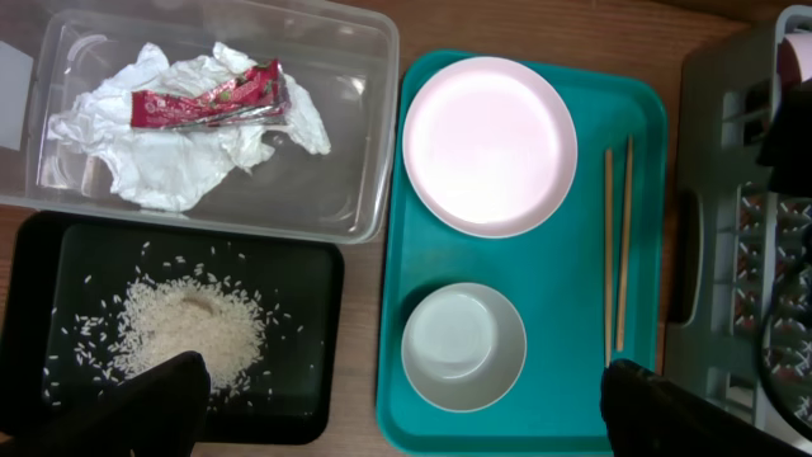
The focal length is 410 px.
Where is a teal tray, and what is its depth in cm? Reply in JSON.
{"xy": [542, 265], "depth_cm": 45.0}
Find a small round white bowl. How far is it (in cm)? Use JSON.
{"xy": [463, 348], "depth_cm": 43.0}
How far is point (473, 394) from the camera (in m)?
0.408
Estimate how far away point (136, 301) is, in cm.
38.3
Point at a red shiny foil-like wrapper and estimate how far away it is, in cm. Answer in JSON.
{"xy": [249, 100], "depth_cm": 36.2}
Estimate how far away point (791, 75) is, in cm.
38.5
